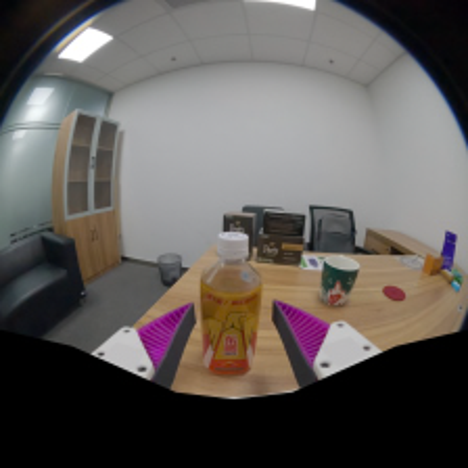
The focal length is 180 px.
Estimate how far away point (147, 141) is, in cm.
173.0
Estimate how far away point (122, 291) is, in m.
1.450
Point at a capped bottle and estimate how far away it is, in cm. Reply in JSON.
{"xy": [230, 306], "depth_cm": 15.2}
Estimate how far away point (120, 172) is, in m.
1.837
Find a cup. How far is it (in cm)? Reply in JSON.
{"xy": [339, 278], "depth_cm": 31.8}
